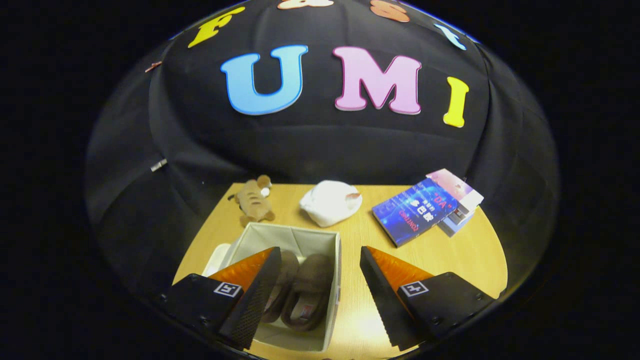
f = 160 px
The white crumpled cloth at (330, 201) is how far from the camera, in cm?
Close to 44.7 cm.
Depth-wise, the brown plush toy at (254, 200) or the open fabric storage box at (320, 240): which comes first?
The nearer one is the open fabric storage box.
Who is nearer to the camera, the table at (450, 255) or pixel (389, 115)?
That would be the table at (450, 255).
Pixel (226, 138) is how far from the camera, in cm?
Depth: 59.3 cm.
